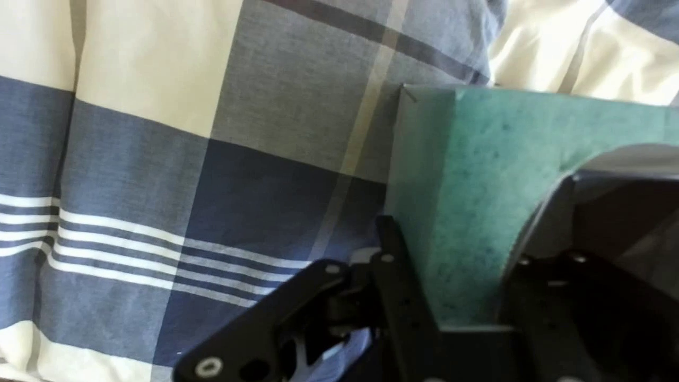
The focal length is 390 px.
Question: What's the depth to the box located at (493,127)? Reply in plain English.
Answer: Looks like 4.1 in.

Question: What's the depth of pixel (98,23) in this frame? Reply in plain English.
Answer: Maybe 7.3 in.

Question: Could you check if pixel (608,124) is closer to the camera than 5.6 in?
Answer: yes

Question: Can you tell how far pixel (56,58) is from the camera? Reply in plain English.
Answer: Approximately 7.4 in.

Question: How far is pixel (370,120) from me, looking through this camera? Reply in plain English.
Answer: Pixel (370,120) sits about 8.7 in away.

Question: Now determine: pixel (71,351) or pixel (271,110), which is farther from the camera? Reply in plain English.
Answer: Pixel (71,351), it's more distant.

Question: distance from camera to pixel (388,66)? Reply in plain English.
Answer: That's 8.4 in.

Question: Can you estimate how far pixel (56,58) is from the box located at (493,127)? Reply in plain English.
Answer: The distance is about 8.0 in.

